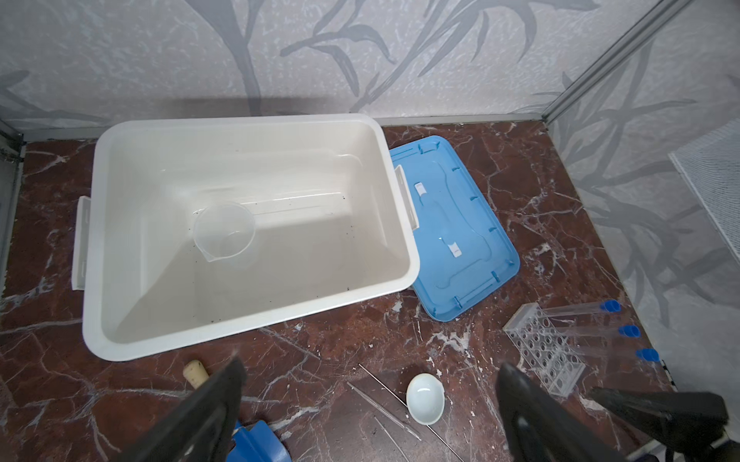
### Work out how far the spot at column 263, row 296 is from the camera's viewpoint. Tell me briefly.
42.1 centimeters from the camera.

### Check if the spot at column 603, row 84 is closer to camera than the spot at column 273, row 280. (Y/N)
N

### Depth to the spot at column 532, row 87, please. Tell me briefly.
Estimated at 66.9 centimeters.

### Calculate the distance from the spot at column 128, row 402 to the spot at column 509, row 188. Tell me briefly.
~77.9 centimeters

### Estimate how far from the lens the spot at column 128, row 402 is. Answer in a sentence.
It's 34.3 centimeters away.

